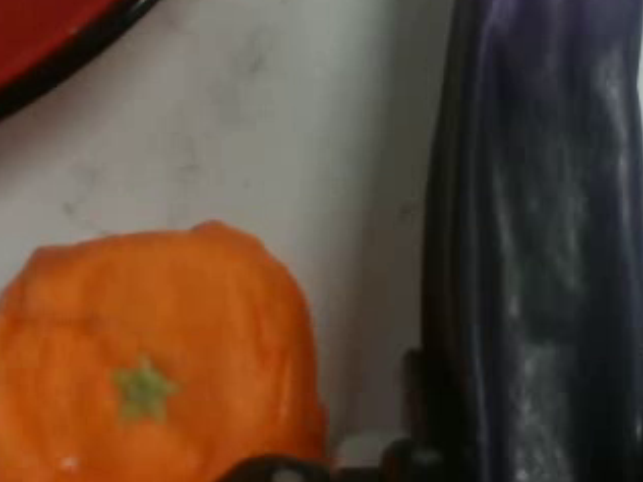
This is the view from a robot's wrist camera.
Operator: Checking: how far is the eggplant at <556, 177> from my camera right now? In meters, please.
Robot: 0.163 metres.
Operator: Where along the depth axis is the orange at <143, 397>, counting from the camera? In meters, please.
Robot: 0.185 metres.
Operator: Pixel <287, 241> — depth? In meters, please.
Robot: 0.229 metres.
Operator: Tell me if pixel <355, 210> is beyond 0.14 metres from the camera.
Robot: Yes.
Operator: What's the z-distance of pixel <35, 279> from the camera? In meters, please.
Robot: 0.196 metres.
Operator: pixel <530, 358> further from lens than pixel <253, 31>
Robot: No.
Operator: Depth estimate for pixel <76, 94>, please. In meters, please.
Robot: 0.232 metres.
